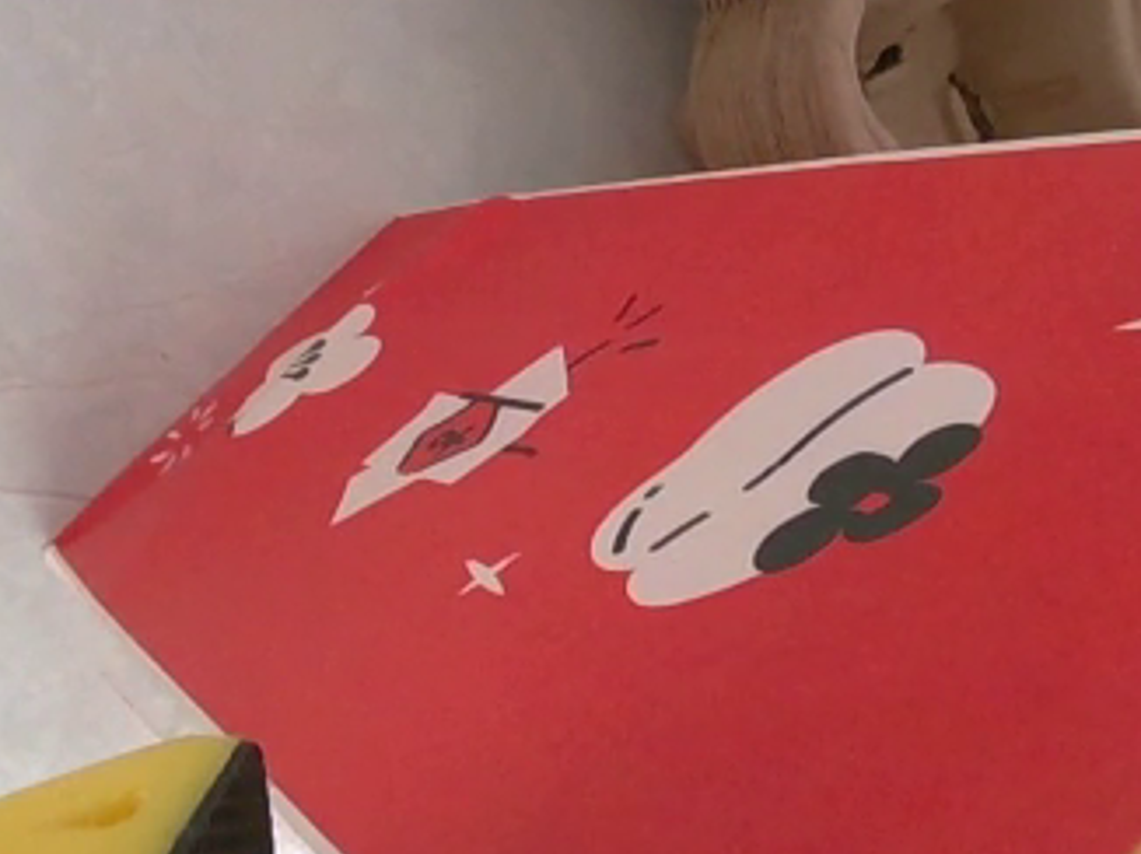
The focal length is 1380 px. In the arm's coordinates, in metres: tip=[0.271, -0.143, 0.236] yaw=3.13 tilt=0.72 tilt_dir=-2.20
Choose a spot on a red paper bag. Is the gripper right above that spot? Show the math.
Red paper bag: at (740, 582)
Spot straight below the gripper: (397, 747)
Offset right in the picture ~ 0.022 m
Offset up in the picture ~ 0.014 m
Picture right, in the arm's axes = (cos(yaw), sin(yaw)) = (cos(3.13), sin(3.13)) = (-1.000, 0.012)
Picture up, in the arm's axes = (-sin(yaw), cos(yaw)) = (-0.012, -1.000)
Move = offset right * picture right + offset up * picture up = 0.022 * (-1.000, 0.012) + 0.014 * (-0.012, -1.000) = (-0.022, -0.014) m
New position = tip + move = (0.271, -0.143) + (-0.022, -0.014) = (0.249, -0.157) m
Distance to move = sqrt((-0.022)**2 + (-0.014)**2) = 0.026 m
Lined up (within 0.02 m)? 0.026 >= 0.02, so no
